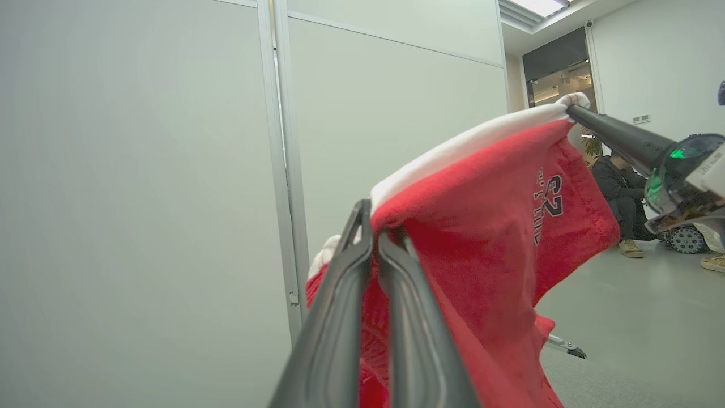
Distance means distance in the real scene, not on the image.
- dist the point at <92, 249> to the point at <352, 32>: 81.6 cm
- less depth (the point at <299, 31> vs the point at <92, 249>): The point at <92, 249>
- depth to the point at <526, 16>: 359.2 cm
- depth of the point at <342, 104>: 78.2 cm
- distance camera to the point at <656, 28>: 289.6 cm
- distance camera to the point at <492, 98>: 111.3 cm
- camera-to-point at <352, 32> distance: 81.4 cm
